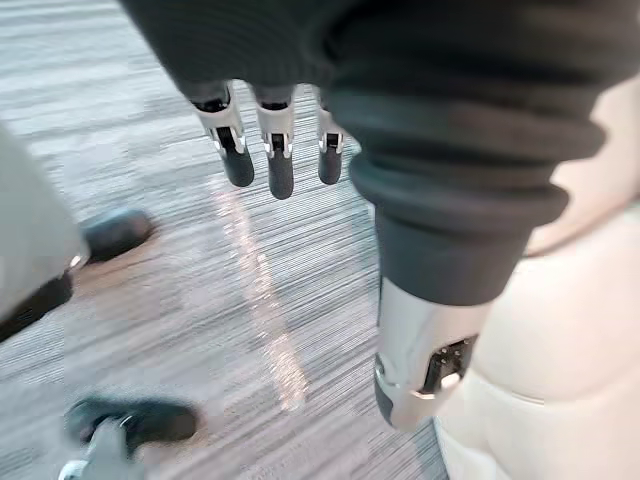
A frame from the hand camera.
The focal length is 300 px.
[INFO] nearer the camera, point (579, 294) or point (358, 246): point (579, 294)
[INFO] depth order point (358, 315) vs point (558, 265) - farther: point (358, 315)
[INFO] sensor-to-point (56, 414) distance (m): 0.452
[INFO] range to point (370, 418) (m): 0.652
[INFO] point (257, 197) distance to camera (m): 0.576
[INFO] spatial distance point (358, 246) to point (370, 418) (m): 0.369
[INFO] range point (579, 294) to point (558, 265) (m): 0.041
